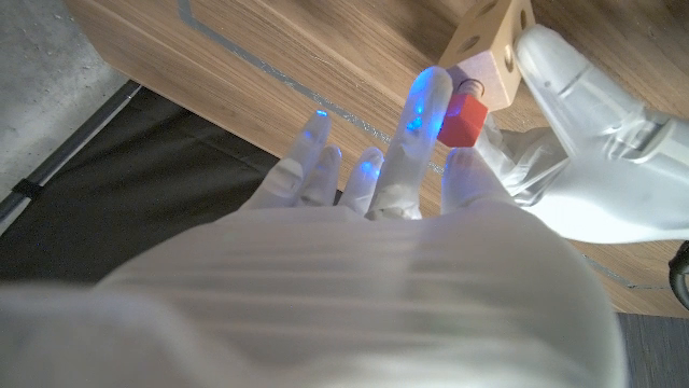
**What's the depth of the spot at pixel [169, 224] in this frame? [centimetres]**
50.3 cm.

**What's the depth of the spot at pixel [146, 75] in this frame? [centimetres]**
48.5 cm.

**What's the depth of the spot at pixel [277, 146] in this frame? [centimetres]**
54.8 cm.

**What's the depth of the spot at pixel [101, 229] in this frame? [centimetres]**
46.6 cm.

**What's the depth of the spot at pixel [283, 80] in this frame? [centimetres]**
37.1 cm.

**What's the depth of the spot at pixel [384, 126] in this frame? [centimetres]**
37.8 cm.

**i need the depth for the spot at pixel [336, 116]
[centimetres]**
39.8 cm.

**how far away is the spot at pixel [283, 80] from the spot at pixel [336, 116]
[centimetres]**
9.5 cm.

